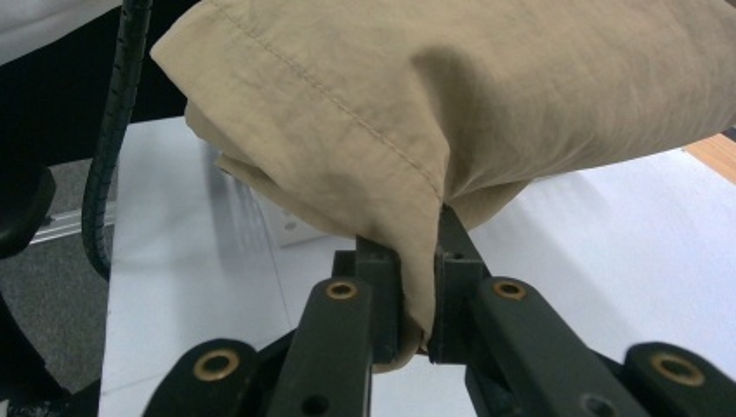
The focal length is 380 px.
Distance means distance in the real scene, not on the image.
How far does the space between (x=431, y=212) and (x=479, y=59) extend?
38 millimetres

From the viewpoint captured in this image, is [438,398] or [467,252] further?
[438,398]

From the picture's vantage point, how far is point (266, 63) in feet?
0.29

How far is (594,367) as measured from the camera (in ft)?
0.17

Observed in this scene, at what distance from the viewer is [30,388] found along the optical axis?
1.105 feet

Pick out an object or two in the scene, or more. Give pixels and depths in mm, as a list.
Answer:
- tan cloth (408,131): 84 mm

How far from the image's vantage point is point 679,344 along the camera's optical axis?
0.23 metres

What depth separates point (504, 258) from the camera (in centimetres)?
27.0

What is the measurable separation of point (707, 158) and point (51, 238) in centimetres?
142.3

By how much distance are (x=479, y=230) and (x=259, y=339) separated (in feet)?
0.57

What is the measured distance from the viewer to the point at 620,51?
0.345 feet

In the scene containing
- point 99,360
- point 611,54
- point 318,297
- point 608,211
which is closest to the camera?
point 318,297

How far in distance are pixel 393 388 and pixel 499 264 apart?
0.11 m

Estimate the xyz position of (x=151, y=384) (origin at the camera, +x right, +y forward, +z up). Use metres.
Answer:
(-0.119, 0.207, -0.097)

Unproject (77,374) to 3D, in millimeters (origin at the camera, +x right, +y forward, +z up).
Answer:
(-646, 835, -368)

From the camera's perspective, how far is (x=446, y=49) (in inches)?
3.38

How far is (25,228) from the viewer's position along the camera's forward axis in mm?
237

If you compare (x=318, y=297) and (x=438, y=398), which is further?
(x=438, y=398)
